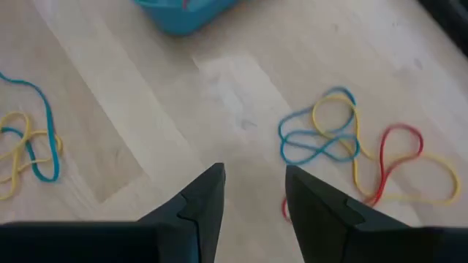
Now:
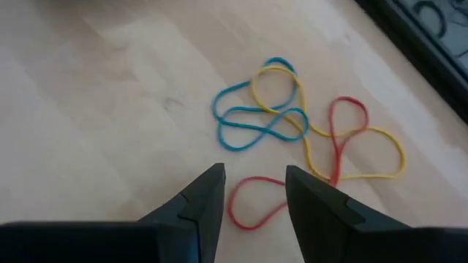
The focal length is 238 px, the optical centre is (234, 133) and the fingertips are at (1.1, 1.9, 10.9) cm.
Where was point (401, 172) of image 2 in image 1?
[453, 200]
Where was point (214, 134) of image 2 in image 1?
[277, 151]
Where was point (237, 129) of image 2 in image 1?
[296, 148]
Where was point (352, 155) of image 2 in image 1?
[400, 179]
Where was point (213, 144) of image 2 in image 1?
[276, 158]
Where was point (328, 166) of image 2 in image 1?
[373, 186]
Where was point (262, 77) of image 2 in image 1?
[323, 104]
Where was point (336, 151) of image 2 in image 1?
[382, 173]
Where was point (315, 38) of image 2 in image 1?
[381, 66]
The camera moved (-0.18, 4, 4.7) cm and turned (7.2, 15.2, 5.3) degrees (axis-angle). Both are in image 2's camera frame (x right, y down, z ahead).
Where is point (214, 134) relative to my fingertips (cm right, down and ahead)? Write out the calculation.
In image 1: (277, 151)
Lens distortion: small
With the camera's turn undone = (277, 151) rotated by (-7.2, -15.2, -5.3) degrees = (216, 180)
Parallax in y = 180 − 134 = 46 px
Pixels from centre = 180 − 133 = 47 px
Depth = (focal length × move down − pixels from centre × move ahead) ÷ parallax = (238 × 4 − 47 × 4.7) ÷ 46 = (952 − 220.9) ÷ 46 = 731.1 ÷ 46 = 15.9 cm
Right of the camera = (x − centre x) × depth ÷ focal length = (214 − 234) × 15.9 ÷ 238 = -1.3 cm
Down from the camera = (y − centre y) × depth ÷ focal length = (134 − 133) × 15.9 ÷ 238 = 0.1 cm
Offset = (right, down, depth) − fingertips = (-1.3, 0.1, 15.9) − (1.1, 1.9, 10.9) = (-2.4, -1.8, 5.0) cm
Between the fingers? no
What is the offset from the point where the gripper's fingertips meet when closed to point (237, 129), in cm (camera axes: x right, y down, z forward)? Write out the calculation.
In image 1: (296, 148)
Lens distortion: small
With the camera's turn undone = (296, 148) rotated by (-7.2, -15.2, -5.3) degrees = (234, 175)
Parallax in y = 175 − 129 = 46 px
Pixels from centre = 175 − 133 = 42 px
Depth = (focal length × move down − pixels from centre × move ahead) ÷ parallax = (238 × 4 − 42 × 4.7) ÷ 46 = (952 − 197.4) ÷ 46 = 754.6 ÷ 46 = 16.4 cm
Right of the camera = (x − centre x) × depth ÷ focal length = (237 − 234) × 16.4 ÷ 238 = 0.2 cm
Down from the camera = (y − centre y) × depth ÷ focal length = (129 − 133) × 16.4 ÷ 238 = -0.3 cm
Offset = (right, down, depth) − fingertips = (0.2, -0.3, 16.4) − (1.1, 1.9, 10.9) = (-0.9, -2.2, 5.5) cm
Between the fingers? no
